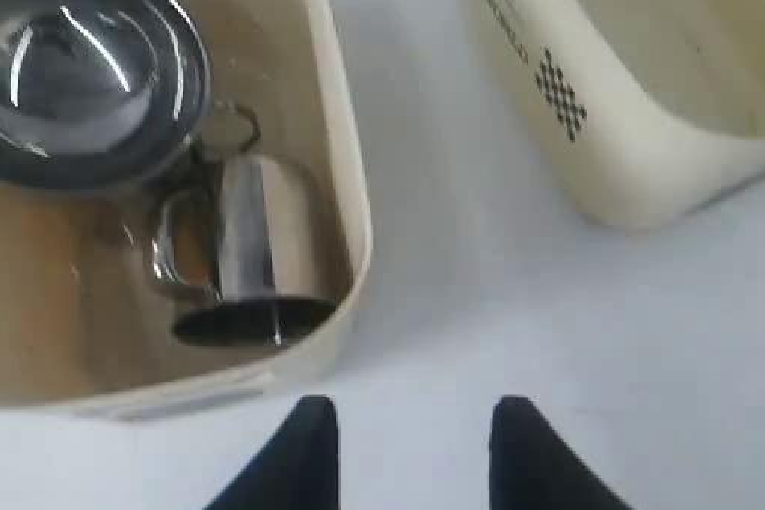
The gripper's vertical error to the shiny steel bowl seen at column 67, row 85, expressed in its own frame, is 0.027 m up.
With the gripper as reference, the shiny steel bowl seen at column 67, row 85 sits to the left.
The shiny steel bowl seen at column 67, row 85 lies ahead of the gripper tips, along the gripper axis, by 0.221 m.
